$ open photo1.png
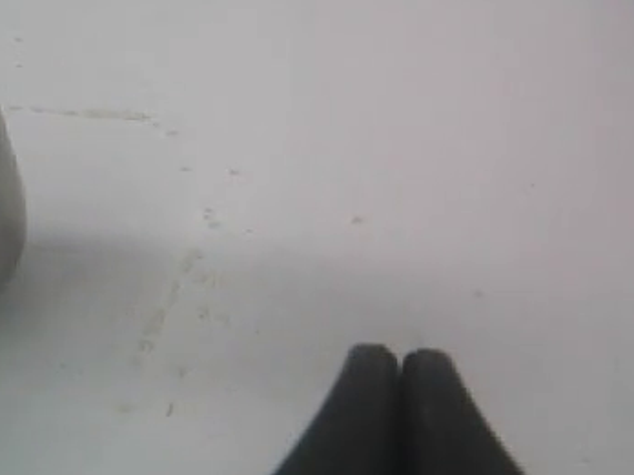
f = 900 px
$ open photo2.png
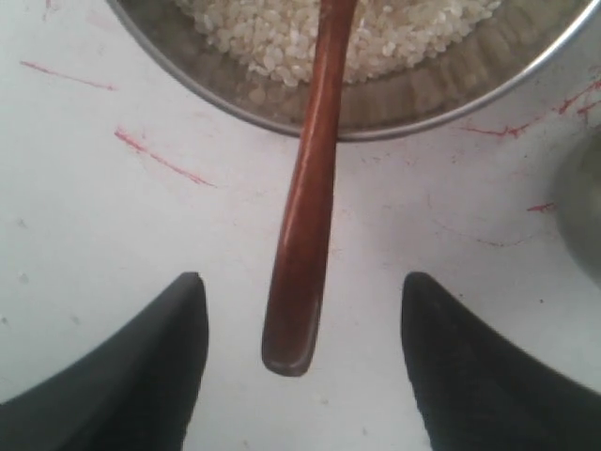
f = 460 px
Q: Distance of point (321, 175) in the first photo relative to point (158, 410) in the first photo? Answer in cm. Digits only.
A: 15.6
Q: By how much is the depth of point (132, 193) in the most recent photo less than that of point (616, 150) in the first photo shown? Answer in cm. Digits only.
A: 26.8
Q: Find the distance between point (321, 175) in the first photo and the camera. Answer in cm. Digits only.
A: 44.4
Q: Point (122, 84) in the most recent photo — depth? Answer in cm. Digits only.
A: 19.9
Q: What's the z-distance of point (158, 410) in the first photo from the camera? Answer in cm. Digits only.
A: 33.1
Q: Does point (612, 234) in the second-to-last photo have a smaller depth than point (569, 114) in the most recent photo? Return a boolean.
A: False
